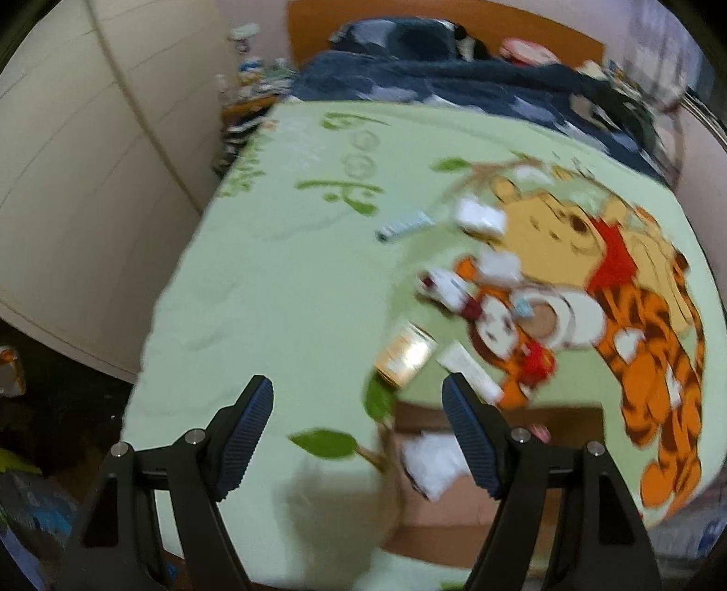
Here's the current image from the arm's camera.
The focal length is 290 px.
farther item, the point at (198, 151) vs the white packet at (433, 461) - the point at (198, 151)
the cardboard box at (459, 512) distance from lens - 28.1 centimeters
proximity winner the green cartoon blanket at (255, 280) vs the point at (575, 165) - the green cartoon blanket at (255, 280)
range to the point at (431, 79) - 88.8 centimeters
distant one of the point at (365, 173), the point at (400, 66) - the point at (400, 66)
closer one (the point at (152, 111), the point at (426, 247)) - the point at (426, 247)
